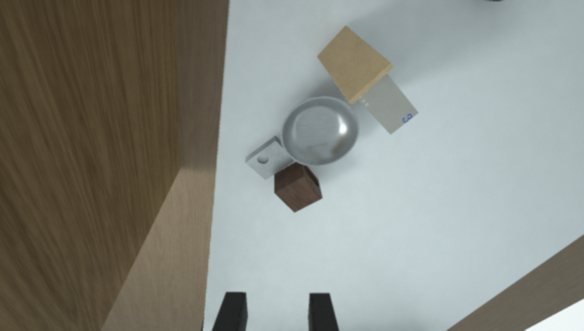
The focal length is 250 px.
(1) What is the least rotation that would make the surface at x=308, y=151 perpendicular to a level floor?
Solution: 46°
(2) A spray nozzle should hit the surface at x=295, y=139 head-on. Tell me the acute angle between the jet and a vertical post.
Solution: 38°
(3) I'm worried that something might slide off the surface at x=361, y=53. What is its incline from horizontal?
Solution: 79°
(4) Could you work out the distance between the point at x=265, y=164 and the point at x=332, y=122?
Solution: 6 inches
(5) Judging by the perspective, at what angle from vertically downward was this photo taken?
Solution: 37°
